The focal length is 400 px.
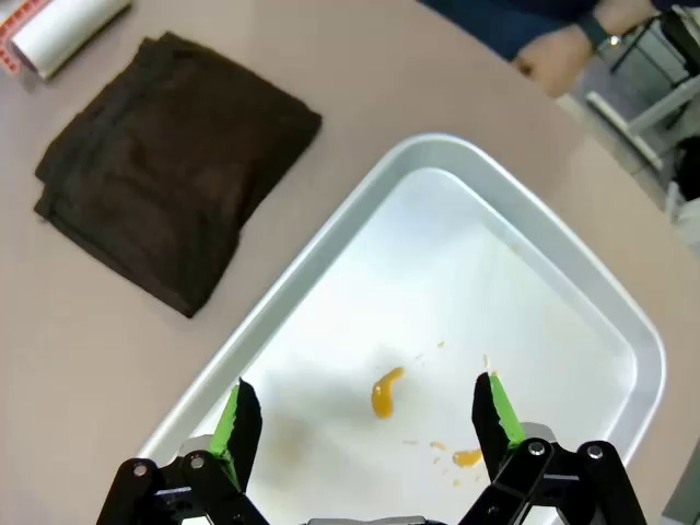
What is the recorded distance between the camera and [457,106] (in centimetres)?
29.0

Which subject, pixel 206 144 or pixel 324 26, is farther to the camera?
pixel 324 26

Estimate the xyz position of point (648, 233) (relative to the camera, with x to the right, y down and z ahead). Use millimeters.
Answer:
(279, -35, 301)

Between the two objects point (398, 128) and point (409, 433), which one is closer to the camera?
point (409, 433)

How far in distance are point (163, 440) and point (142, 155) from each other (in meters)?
0.18

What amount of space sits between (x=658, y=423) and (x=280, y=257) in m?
0.36

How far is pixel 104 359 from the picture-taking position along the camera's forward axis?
22.3 cm

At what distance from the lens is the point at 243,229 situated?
250 mm

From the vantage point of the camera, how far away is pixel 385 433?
239mm

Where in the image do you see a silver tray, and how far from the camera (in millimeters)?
(329, 252), 243 millimeters

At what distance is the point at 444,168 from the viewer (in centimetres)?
27.3

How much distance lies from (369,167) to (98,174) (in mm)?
190

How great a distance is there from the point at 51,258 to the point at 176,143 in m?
0.12

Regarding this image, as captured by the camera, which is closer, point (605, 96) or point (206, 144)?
point (206, 144)

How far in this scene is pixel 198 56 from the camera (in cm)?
25.9

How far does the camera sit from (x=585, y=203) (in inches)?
11.53

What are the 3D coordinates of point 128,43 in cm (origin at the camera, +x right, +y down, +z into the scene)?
(-18.8, -19.3, 26.3)

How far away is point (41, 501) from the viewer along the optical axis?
0.637 ft
